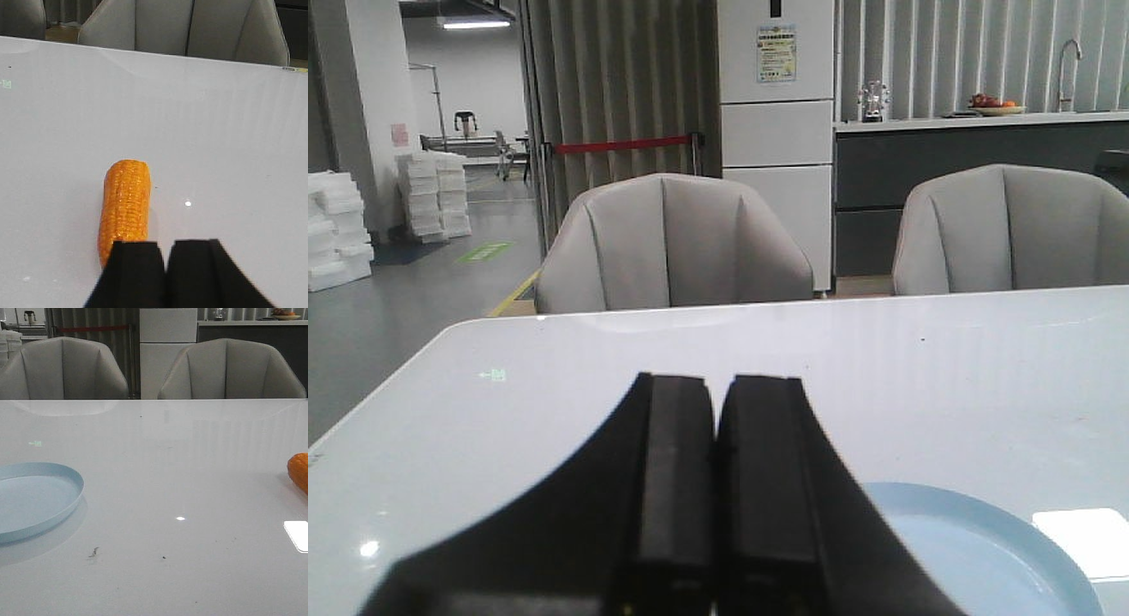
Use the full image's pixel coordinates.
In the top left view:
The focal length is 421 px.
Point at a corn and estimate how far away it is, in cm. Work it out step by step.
Pixel: (124, 208)
Endpoints: (101, 211), (149, 215)
Size in the image = sqrt((149 - 101)^2 + (215 - 211)^2) = 48 px
Physical size ≈ 3.9 cm
Distance from the camera = focal length * physical size / size in the image = 421 * 3.9 / 48 = 34.2 cm
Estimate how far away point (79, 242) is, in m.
0.36
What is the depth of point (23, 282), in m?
0.32
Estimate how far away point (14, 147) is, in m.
0.49
